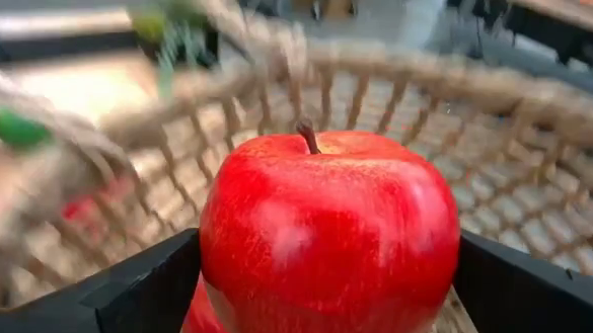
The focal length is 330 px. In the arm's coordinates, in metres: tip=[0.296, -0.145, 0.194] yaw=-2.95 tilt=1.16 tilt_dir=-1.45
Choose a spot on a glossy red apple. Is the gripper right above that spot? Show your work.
Glossy red apple: pixel (330, 248)
Where the gripper would land: (321, 239)
Gap right in the image: about -0.006 m (as if seen from straight overhead; perspective puts the point's pixel right of the landing spot)
Gap up in the image: about -0.023 m
Image right, in the arm's axes = (cos(yaw), sin(yaw)) = (cos(-2.95), sin(-2.95)) = (-0.982, -0.190)
Image up, in the arm's axes = (-sin(yaw), cos(yaw)) = (0.190, -0.982)
Move = gap right * image right + gap up * image up = -0.006 * (-0.982, -0.190) + (-0.023) * (0.190, -0.982) = (0.002, 0.024) m
New position = tip + move = (0.296, -0.145) + (0.002, 0.024) = (0.298, -0.121) m
Distance to move = sqrt(0.002^2 + 0.024^2) = 0.024 m
Lined up (within 0.02 m)? 0.024 >= 0.02, so no
